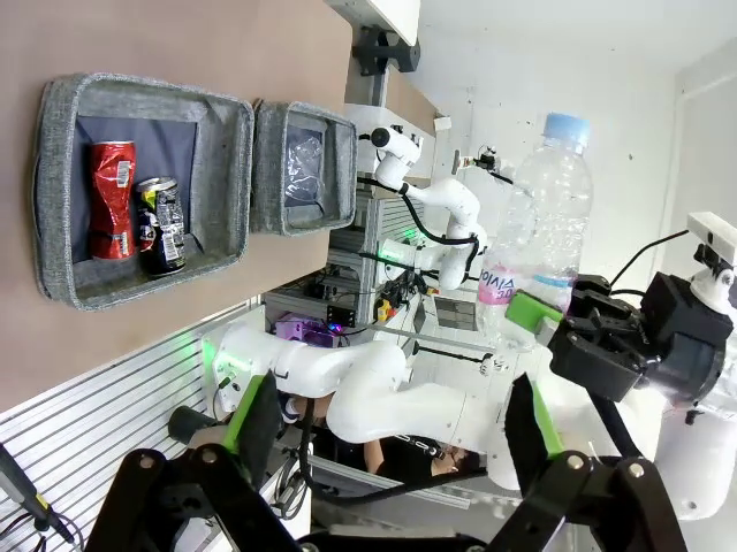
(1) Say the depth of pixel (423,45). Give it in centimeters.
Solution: 327.0
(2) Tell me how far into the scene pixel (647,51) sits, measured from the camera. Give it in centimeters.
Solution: 241.1
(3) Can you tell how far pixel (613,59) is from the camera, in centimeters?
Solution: 271.4
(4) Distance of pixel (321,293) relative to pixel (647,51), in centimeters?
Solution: 307.0
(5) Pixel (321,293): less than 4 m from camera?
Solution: Yes
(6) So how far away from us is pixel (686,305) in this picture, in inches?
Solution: 9.3
